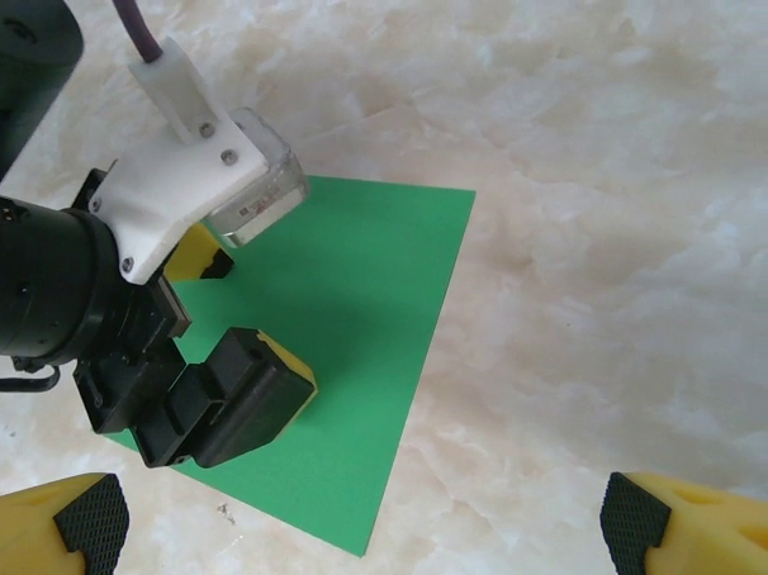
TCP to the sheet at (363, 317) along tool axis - 6.6 inches
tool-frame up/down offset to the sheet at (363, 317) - down by 1.8 inches
